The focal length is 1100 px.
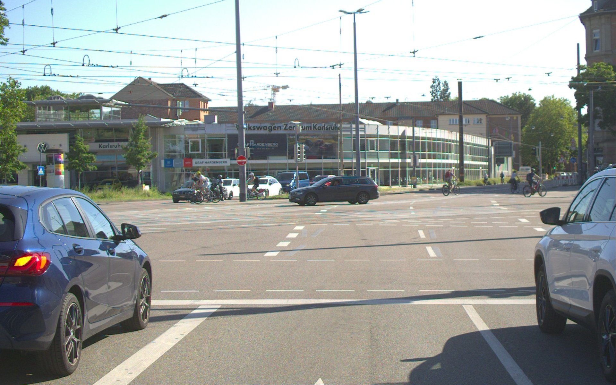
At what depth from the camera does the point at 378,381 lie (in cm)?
843

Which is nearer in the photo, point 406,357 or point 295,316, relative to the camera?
point 406,357

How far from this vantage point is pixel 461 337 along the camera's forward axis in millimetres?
10832

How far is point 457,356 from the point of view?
31.6ft

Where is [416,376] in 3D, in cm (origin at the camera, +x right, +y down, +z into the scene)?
(87, 147, 868)

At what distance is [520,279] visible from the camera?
17048 millimetres

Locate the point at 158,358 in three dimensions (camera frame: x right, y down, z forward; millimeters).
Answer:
(-1265, 1447, 9403)

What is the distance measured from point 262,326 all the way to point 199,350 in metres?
1.75

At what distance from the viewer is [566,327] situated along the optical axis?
10.7 meters

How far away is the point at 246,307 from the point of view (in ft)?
42.9

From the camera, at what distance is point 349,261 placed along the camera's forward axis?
2079 cm

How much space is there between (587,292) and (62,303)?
14.3 ft

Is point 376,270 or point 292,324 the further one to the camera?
point 376,270

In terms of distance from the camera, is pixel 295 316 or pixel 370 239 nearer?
pixel 295 316

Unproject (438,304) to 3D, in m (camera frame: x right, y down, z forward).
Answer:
(1.65, 1.43, 13.67)

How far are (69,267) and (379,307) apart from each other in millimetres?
5825

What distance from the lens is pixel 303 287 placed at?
615 inches

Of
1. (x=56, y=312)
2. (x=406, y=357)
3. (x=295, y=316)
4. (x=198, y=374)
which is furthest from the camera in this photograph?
(x=295, y=316)

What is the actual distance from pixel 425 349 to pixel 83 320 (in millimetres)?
3352

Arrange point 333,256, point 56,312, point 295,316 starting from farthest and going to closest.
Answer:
point 333,256 → point 295,316 → point 56,312

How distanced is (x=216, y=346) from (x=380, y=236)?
18.0 metres

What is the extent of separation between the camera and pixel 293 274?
17.7 metres

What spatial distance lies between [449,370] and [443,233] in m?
20.3
